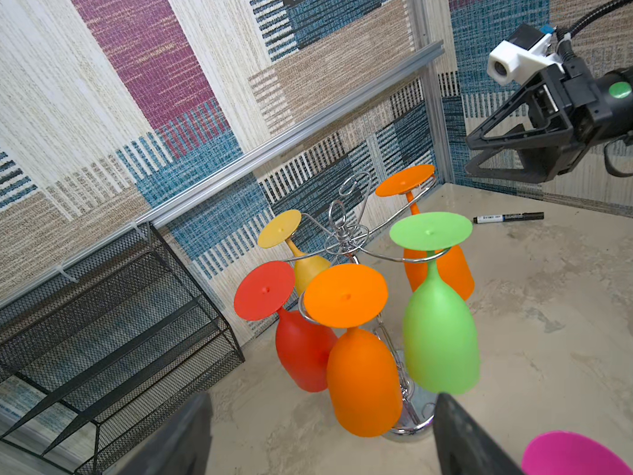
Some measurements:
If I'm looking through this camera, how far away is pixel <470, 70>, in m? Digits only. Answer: 0.749
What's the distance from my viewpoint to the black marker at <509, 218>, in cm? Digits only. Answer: 72.1
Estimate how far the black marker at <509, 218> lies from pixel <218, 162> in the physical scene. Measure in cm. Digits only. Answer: 68.5
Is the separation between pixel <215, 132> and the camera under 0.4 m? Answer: no
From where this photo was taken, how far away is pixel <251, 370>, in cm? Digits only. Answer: 69.3
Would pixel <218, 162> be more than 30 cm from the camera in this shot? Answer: yes
